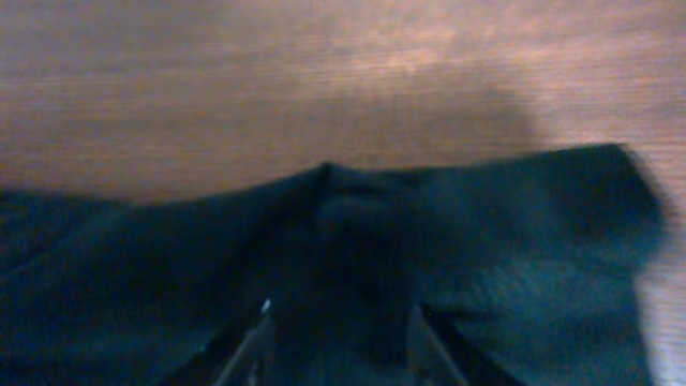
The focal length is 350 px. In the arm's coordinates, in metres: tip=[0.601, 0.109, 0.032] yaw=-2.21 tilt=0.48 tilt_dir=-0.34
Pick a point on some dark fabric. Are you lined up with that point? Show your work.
Dark fabric: pixel (512, 241)
Where the gripper would land: (349, 297)
Gap right in the image ≈ 0.052 m
Gap up in the image ≈ 0.020 m
Image right, in the arm's axes = (cos(yaw), sin(yaw)) = (cos(-2.21), sin(-2.21)) = (-0.597, -0.803)
Image up, in the arm's axes = (-sin(yaw), cos(yaw)) = (0.803, -0.597)
Move = gap right × image right + gap up × image up = 0.052 × (-0.597, -0.803) + 0.020 × (0.803, -0.597) = (-0.015, -0.054) m
Goal = tip + move = (0.601, 0.109) + (-0.015, -0.054) = (0.586, 0.055) m
Length of the move = √((-0.015)² + (-0.054)²) = 0.056 m
Lined up (within 0.02 m)? 0.056 ≥ 0.02, so no
